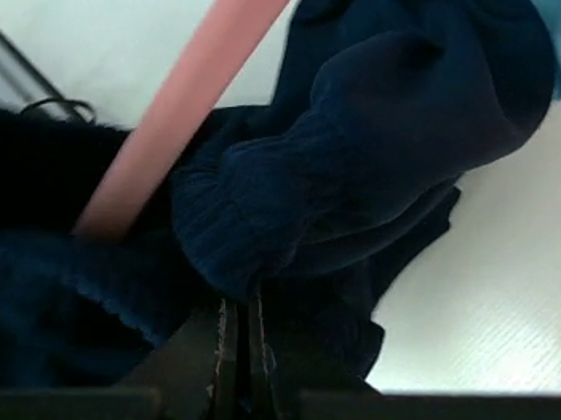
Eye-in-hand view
The spot at pixel (238, 294) has a depth from the camera of 12.4 centimetres.
The distance from the spot at pixel (545, 171) to the spot at pixel (152, 80) is 30.9 centimetres.
Looking at the spot at pixel (536, 181) and the spot at pixel (152, 80), the camera sits closer to the spot at pixel (536, 181).
The camera is separated from the spot at pixel (493, 312) by 41.7 centimetres.
The scene depth at the spot at pixel (536, 134) is 42.4 centimetres.
Measured from the camera, the spot at pixel (545, 171) is 42.0 centimetres away.
In this image, the depth of the spot at pixel (430, 358) is roughly 42.4 centimetres.
